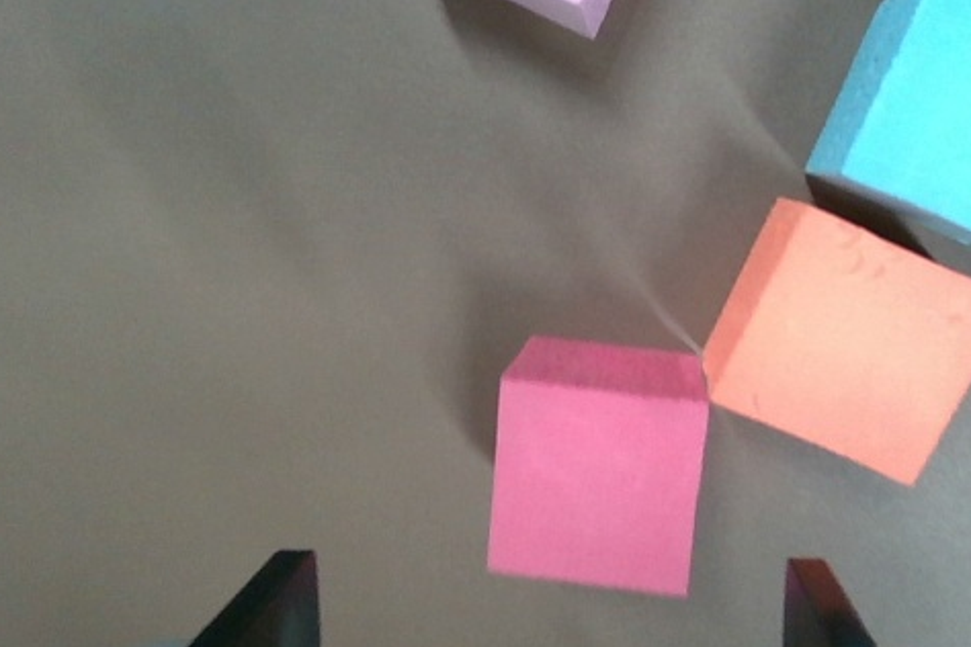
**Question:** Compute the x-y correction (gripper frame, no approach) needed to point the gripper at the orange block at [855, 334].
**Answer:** right: 7.8 centimetres / up: 4.8 centimetres

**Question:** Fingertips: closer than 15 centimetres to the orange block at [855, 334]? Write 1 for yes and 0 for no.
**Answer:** 1

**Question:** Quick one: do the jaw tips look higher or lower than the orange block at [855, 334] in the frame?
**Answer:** lower

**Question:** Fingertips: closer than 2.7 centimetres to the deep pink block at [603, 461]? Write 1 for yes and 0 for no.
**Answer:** 0

